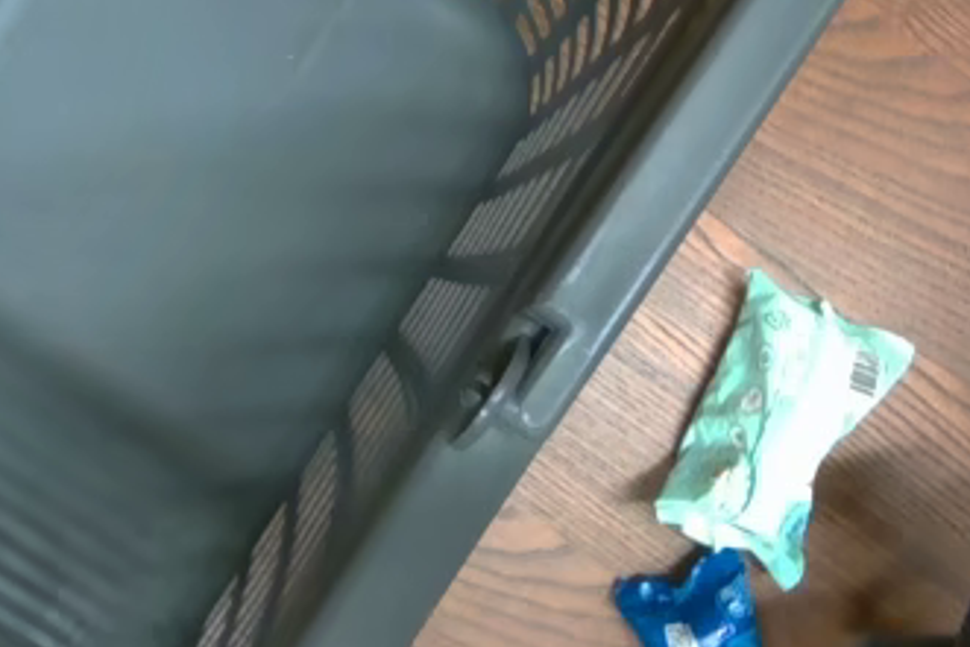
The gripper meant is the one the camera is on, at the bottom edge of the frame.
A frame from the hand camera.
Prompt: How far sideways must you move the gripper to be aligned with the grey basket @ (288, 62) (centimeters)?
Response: 7cm left

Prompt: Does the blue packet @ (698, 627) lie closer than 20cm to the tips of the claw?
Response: no

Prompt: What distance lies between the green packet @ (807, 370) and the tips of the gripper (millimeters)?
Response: 346mm

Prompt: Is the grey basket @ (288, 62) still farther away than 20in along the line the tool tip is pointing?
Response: no

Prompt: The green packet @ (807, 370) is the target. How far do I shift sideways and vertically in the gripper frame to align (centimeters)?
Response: 16cm right, 13cm down

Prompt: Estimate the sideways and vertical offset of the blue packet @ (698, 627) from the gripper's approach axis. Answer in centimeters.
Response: 11cm right, 23cm down

